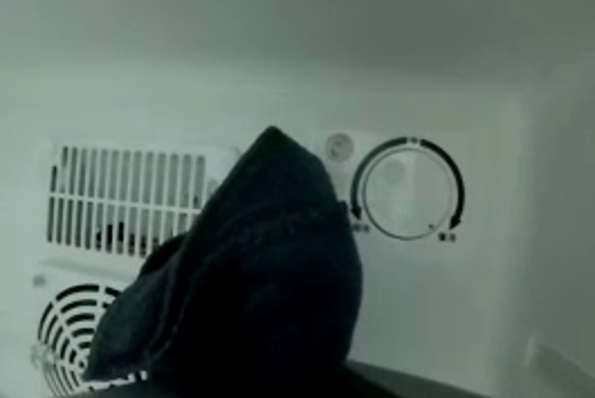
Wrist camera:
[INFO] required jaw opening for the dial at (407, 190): 4.4 cm
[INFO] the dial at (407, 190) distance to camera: 12.6 cm
